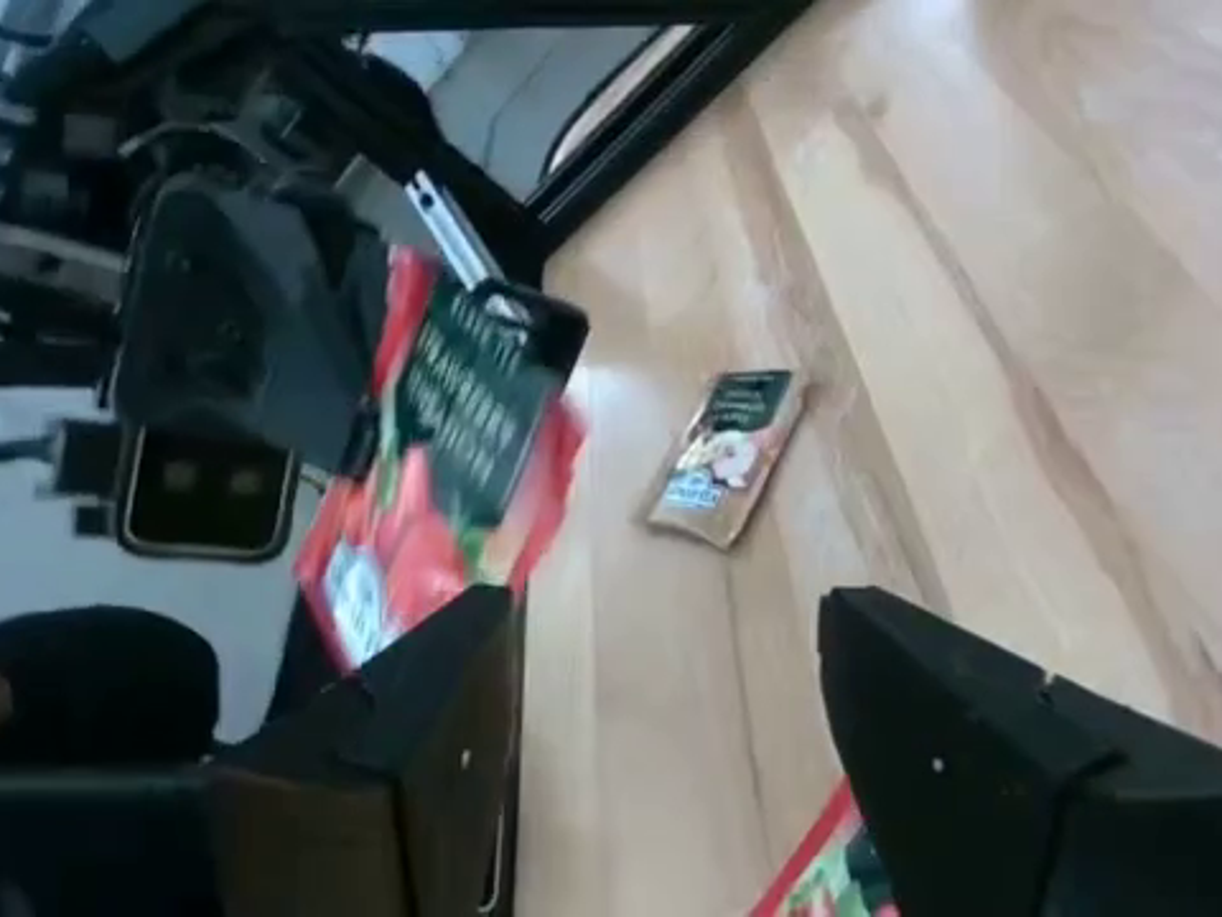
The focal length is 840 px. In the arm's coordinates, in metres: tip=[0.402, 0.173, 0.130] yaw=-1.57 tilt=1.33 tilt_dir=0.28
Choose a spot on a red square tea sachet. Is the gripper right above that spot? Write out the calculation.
Red square tea sachet: pixel (439, 459)
Going straight down, the gripper lands at: (1123, 881)
Offset right in the picture ~ -0.026 m
Offset up in the picture ~ 0.032 m
Picture right, in the arm's axes = (cos(yaw), sin(yaw)) = (cos(-1.57), sin(-1.57)) = (0.001, -1.000)
Picture up, in the arm's axes = (-sin(yaw), cos(yaw)) = (1.000, 0.001)
Move = offset right * picture right + offset up * picture up = -0.026 * (0.001, -1.000) + 0.032 * (1.000, 0.001) = (0.032, 0.026) m
Target = tip + move = (0.402, 0.173) + (0.032, 0.026) = (0.434, 0.199) m
Distance to move = sqrt(0.032**2 + 0.026**2) = 0.041 m
Lined up (within 0.02 m)? 0.041 >= 0.02, so no
